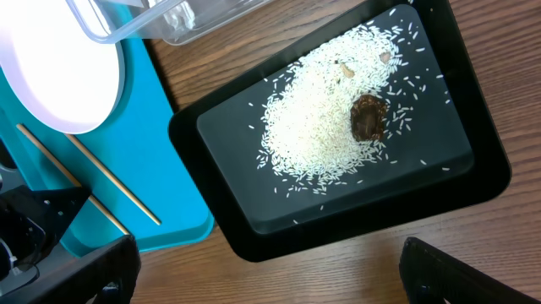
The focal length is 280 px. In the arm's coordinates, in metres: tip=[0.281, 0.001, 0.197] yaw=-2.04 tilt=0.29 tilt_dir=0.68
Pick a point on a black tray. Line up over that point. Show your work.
Black tray: at (499, 169)
Spot straight below the gripper: (321, 126)
Error right in the picture ≈ 0.149 m
Error up in the picture ≈ -0.021 m
Picture right, in the arm's axes = (cos(yaw), sin(yaw)) = (cos(-2.04), sin(-2.04)) = (-0.452, -0.892)
Picture up, in the arm's axes = (-sin(yaw), cos(yaw)) = (0.892, -0.452)
Move = error right × picture right + error up × picture up = 0.149 × (-0.452, -0.892) + (-0.021) × (0.892, -0.452) = (-0.086, -0.123) m
New position = tip + move = (0.281, 0.001) + (-0.086, -0.123) = (0.195, -0.122) m
Length of the move = √((-0.086)² + (-0.123)²) = 0.150 m
Lined up already (within 0.02 m)? 0.150 ≥ 0.02, so no
